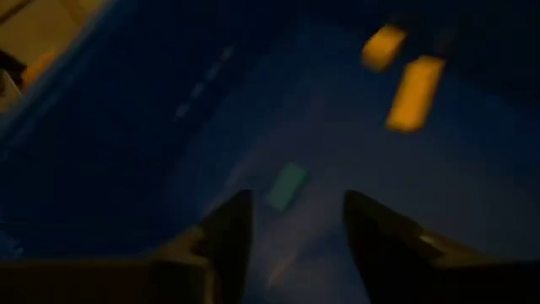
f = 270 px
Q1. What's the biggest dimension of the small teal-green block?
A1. 6.2 cm

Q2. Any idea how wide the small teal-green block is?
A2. 3.4 cm

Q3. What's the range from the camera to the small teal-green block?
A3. 34.0 cm

